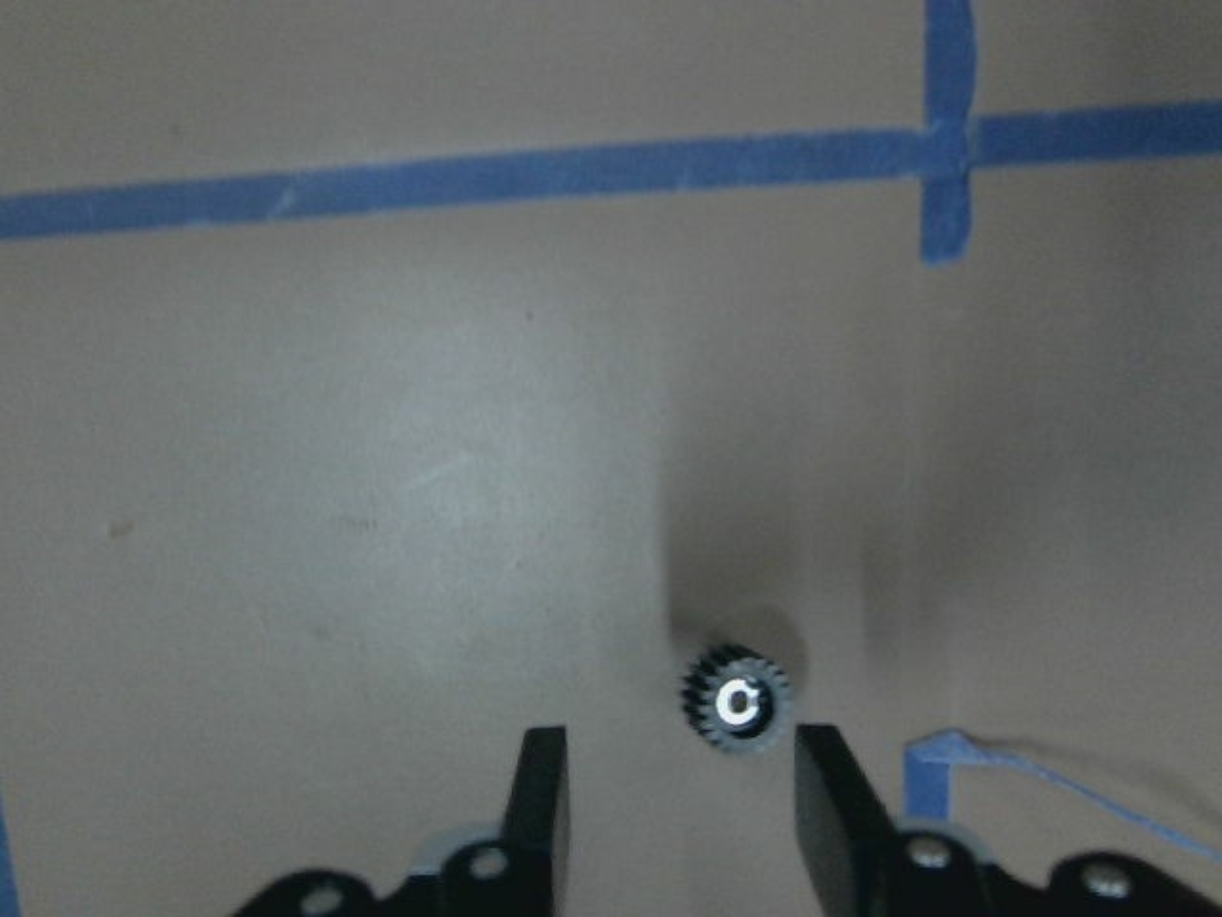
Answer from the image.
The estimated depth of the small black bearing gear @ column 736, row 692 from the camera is 0.20 meters.
